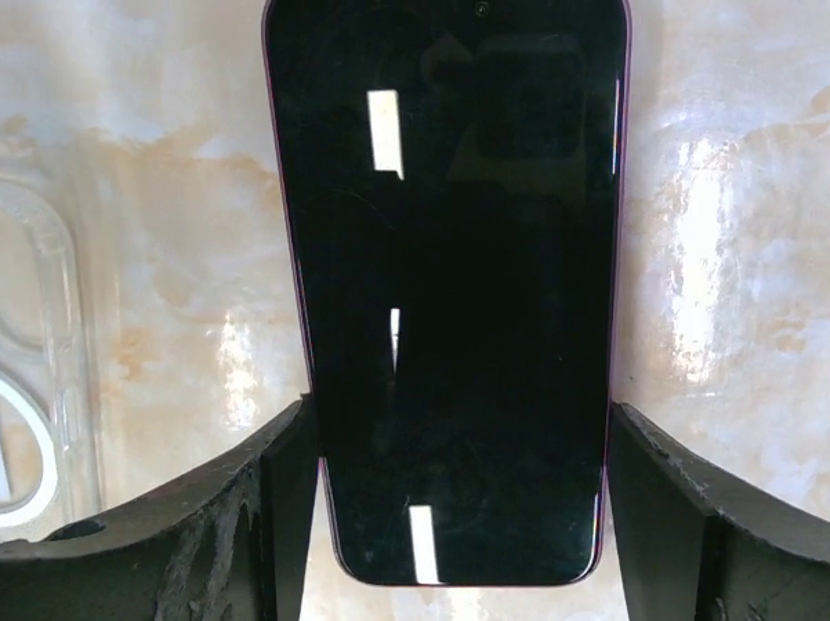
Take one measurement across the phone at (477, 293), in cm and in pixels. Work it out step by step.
True span: about 7.1 cm
Edges: (298, 293), (613, 293)
Apparent span = 613 - 298 = 315 px
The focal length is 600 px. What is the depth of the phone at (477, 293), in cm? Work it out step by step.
Depth = focal length * true span / apparent span = 600 * 7.1 / 315 = 13.5 cm
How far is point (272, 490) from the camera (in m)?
0.106
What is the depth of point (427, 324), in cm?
13.8
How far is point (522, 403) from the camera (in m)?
0.143
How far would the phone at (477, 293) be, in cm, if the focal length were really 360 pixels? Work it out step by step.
Depth = focal length * true span / apparent span = 360 * 7.1 / 315 = 8.1 cm
